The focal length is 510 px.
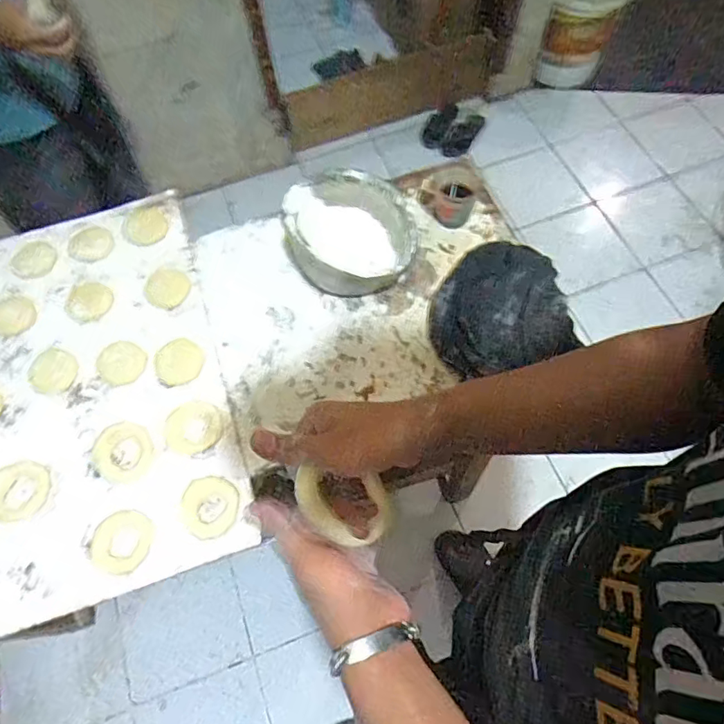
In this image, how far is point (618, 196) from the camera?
1.981 metres

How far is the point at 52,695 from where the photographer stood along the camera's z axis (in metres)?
1.254

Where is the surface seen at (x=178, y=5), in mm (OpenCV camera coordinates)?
(-515, -1004, 1429)

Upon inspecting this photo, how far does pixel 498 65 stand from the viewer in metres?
2.054

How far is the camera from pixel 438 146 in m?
2.174

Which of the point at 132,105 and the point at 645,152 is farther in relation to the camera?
the point at 645,152

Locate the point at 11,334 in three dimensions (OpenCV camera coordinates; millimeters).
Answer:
(-511, -40, 740)

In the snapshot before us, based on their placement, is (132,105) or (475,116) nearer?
(132,105)

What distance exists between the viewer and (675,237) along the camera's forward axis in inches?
78.35

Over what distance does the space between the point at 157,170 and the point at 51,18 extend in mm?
1225

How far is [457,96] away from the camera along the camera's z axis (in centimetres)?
220.1

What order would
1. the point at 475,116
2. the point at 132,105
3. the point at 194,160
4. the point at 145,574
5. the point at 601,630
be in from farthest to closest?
the point at 475,116
the point at 194,160
the point at 132,105
the point at 145,574
the point at 601,630

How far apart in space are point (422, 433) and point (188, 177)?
1980mm

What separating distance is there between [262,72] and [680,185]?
5.456 feet

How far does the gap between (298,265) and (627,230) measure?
1.662 metres

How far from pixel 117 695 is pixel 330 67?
252.8 cm

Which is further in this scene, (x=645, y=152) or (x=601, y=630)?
(x=645, y=152)

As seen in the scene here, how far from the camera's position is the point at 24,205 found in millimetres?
1212

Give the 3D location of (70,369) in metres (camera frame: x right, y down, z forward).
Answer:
(-0.409, 0.011, 0.712)

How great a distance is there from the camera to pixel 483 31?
1.814 meters

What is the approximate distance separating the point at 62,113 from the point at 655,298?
5.833 ft

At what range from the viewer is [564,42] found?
7.161ft

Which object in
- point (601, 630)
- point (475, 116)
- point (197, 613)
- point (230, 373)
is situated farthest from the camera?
point (475, 116)
